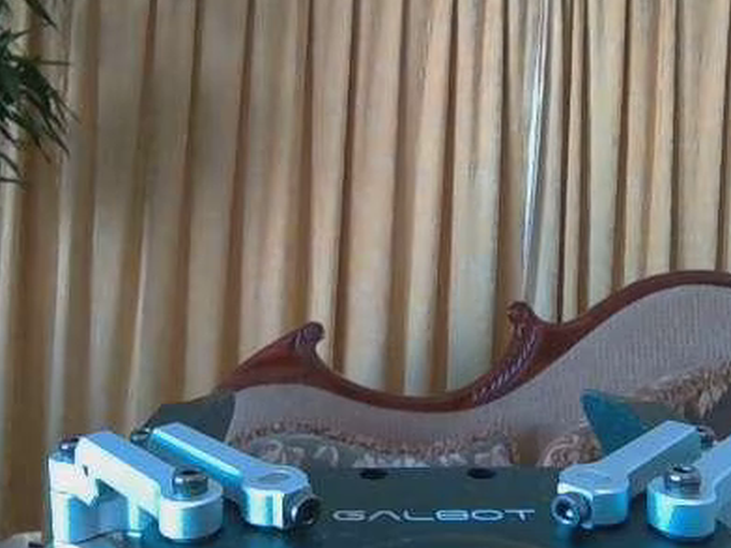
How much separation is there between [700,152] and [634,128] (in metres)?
0.250

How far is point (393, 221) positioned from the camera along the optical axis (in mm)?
2482

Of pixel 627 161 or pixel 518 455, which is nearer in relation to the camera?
pixel 518 455

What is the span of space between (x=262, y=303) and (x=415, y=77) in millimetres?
927

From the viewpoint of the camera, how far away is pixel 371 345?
2483 mm

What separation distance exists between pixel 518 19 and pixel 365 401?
1415mm

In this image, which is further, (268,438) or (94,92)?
(94,92)

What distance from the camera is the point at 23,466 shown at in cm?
245.1

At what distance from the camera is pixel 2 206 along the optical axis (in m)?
2.423

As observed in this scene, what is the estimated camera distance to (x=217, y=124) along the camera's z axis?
2.461 metres

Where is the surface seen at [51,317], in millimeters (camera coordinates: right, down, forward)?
(-1037, 140, 2443)

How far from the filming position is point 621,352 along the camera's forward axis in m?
1.942

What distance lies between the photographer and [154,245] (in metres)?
2.475

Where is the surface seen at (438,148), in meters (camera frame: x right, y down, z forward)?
(0.247, -0.427, 2.479)

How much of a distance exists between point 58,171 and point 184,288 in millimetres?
570

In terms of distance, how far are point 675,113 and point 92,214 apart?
204.2 cm

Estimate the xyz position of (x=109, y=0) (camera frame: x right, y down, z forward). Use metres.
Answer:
(-0.860, -0.918, 2.422)

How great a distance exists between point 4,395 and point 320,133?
1.348 meters

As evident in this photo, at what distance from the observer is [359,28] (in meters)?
2.462

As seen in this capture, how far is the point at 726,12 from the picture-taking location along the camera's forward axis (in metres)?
2.542

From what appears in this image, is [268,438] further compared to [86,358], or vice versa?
[86,358]
